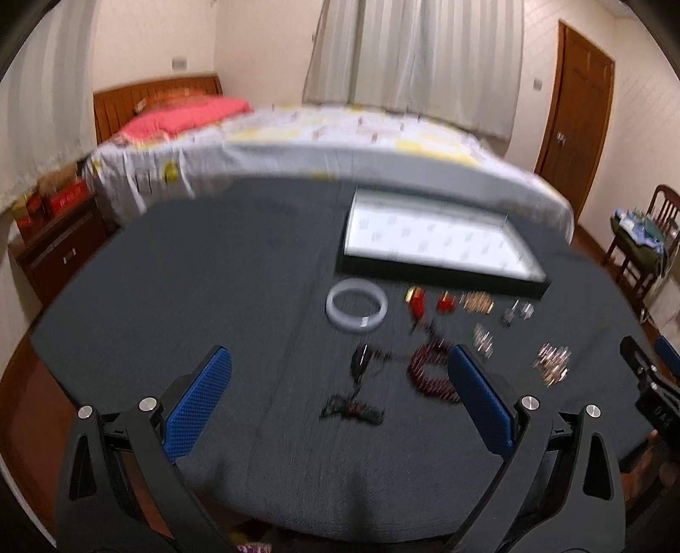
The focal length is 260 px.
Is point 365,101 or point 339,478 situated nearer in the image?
point 339,478

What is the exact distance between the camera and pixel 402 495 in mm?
147

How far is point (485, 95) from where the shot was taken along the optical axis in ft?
4.66

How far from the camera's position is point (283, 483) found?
15.1 cm

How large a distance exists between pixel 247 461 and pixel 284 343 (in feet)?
0.41

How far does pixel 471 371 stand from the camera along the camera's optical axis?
3.42 inches

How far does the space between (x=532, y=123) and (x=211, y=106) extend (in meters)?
2.42

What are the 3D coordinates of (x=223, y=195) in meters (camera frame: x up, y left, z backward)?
(0.175, 0.256, -0.514)

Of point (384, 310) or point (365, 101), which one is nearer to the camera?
point (384, 310)

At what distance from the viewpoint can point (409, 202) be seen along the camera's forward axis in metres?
0.49

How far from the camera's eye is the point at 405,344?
0.27m

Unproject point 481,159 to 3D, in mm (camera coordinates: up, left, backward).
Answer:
(405, -492, -758)

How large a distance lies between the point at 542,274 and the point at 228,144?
87.0 cm

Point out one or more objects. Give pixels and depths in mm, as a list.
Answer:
- table (169, 277): 316 mm

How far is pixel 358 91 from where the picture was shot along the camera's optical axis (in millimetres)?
1604

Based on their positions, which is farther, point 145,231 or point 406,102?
point 406,102

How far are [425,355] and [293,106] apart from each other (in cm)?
216.0

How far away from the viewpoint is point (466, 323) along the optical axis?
0.959ft
